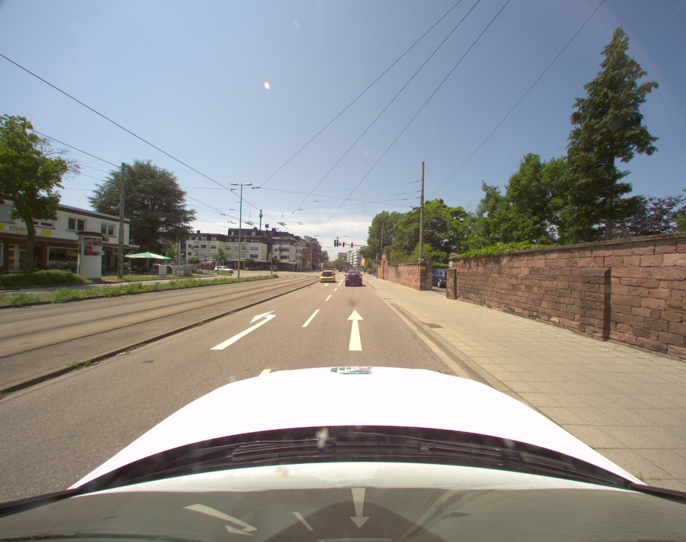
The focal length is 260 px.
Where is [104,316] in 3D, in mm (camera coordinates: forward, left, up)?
(7733, 7324, -1406)

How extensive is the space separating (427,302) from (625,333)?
6259 mm

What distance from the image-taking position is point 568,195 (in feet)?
39.0

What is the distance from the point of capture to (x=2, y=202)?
55.7 ft

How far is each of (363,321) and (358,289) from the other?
11881 millimetres

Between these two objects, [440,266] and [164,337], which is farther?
[440,266]

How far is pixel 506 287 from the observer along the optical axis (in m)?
8.42

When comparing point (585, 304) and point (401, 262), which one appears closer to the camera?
point (585, 304)

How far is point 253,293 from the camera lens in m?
15.8

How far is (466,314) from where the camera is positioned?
8.09 m

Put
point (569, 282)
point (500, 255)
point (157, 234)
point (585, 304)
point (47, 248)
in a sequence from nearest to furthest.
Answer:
point (585, 304)
point (569, 282)
point (500, 255)
point (47, 248)
point (157, 234)

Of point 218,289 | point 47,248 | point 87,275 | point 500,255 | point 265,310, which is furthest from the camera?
point 47,248

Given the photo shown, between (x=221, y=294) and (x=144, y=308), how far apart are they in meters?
5.46

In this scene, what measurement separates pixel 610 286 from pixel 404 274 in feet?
60.5

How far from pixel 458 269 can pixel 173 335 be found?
11.3 m

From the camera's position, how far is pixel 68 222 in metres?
25.7

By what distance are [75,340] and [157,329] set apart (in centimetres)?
140

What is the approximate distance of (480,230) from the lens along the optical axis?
3808 centimetres

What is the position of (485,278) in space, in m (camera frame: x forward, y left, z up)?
(9.83, -5.27, -0.33)

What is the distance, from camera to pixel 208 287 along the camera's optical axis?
18.9 meters

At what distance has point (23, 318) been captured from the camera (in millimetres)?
7153

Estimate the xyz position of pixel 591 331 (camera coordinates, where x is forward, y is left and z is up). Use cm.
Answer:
(531, -503, -127)

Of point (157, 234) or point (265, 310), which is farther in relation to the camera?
point (157, 234)
